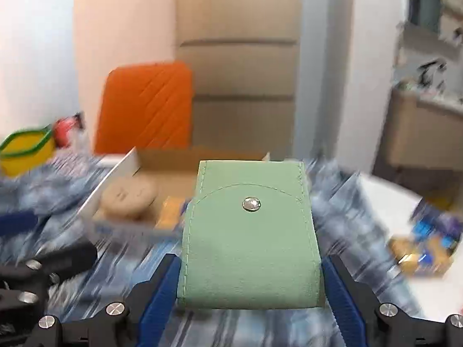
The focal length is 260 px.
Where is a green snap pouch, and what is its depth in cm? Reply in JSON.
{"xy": [250, 243], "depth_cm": 12.5}
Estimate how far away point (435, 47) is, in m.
1.226
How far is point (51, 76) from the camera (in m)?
2.166
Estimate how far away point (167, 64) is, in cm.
61.3
